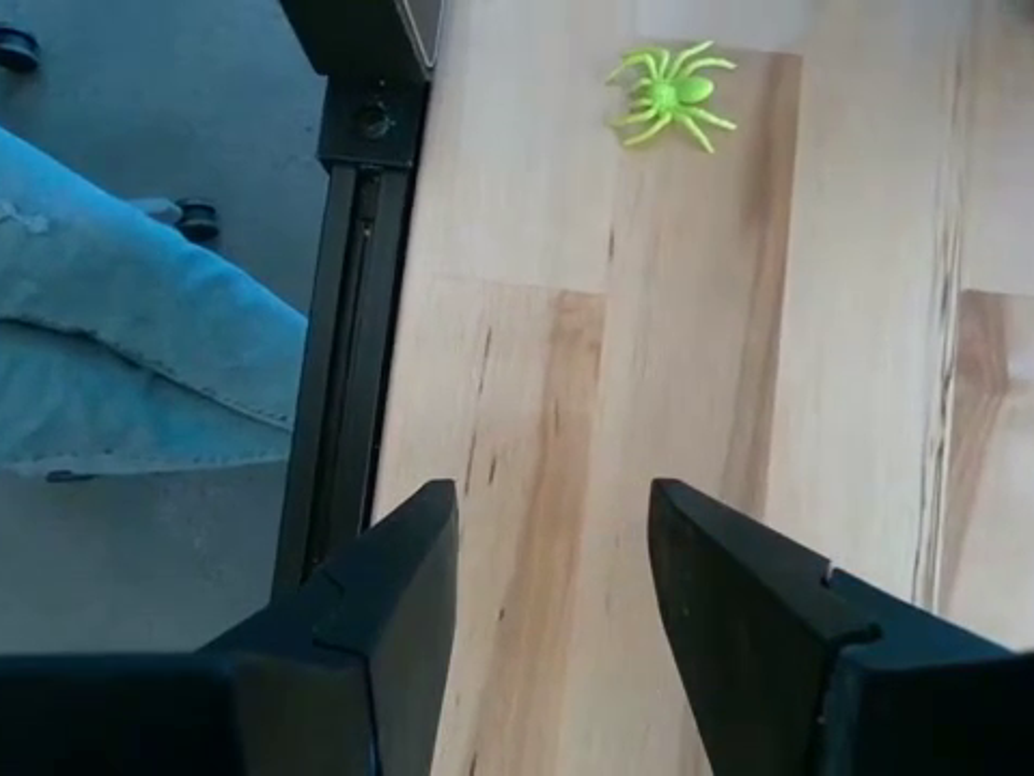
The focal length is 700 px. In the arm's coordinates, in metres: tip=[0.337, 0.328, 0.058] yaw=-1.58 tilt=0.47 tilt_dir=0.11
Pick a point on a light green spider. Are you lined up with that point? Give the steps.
Light green spider: at (668, 89)
Going straight down, the gripper lands at: (559, 493)
Gap right in the image ≈ 0.029 m
Gap up in the image ≈ 0.102 m
Image right, in the arm's axes = (cos(yaw), sin(yaw)) = (cos(-1.58), sin(-1.58)) = (-0.009, -1.000)
Image up, in the arm's axes = (-sin(yaw), cos(yaw)) = (1.000, -0.009)
Move = gap right · image right + gap up · image up = 0.029 · (-0.009, -1.000) + 0.102 · (1.000, -0.009) = (0.102, -0.030) m
Goal = tip + move = (0.337, 0.328) + (0.102, -0.030) = (0.439, 0.298) m
Length of the move = √(0.102² + (-0.030)²) = 0.106 m
Lined up (within 0.02 m)? 0.106 ≥ 0.02, so no
